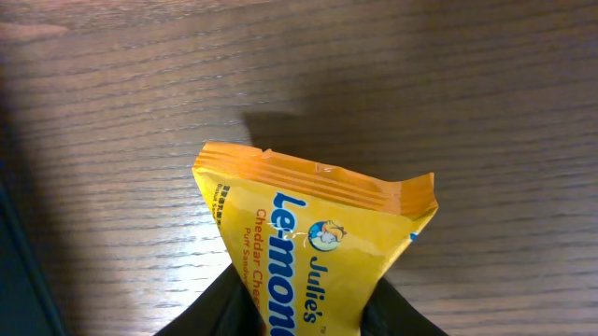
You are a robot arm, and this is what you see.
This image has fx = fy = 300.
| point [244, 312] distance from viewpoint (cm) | 7.4 |
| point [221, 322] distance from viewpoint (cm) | 6.2 |
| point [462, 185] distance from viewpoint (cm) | 10.4 |
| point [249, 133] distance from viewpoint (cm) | 10.9 |
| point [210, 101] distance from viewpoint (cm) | 10.9 |
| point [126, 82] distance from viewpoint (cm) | 11.2 |
